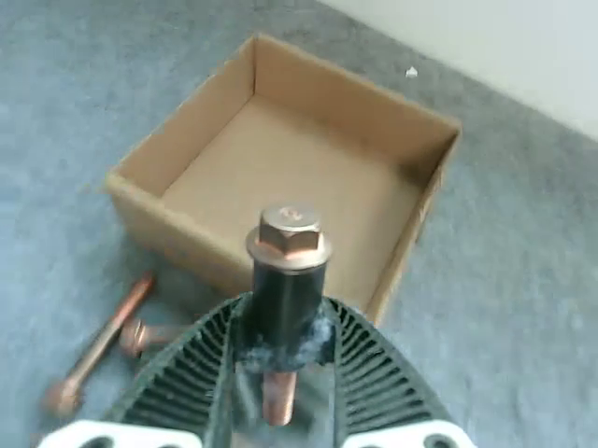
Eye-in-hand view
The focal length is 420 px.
- i need the depth for the cardboard box at <177, 126>
Measure in inches.
- About 9.7 inches
- Check whether the distance from the camera to the spot at <406, 327> is below 5 inches. Reply YES or NO.
- NO
- Need the closer of the spot at <93, 151> and the spot at <40, 247> to the camera.
- The spot at <40, 247>
